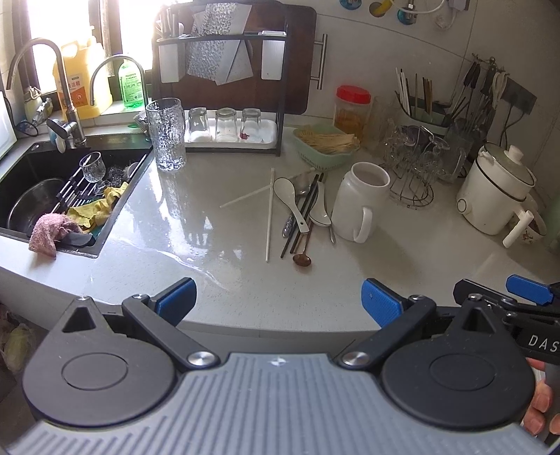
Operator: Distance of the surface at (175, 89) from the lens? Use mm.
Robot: 585 millimeters
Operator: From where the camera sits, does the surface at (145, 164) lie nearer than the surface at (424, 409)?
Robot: no
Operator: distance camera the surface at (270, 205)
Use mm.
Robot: 523 millimeters
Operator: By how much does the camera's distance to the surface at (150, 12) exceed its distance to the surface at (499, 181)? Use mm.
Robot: 138 millimeters
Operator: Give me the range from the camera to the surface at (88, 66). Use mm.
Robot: 563 millimeters
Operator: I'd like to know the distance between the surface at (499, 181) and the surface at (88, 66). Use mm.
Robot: 1190 millimeters
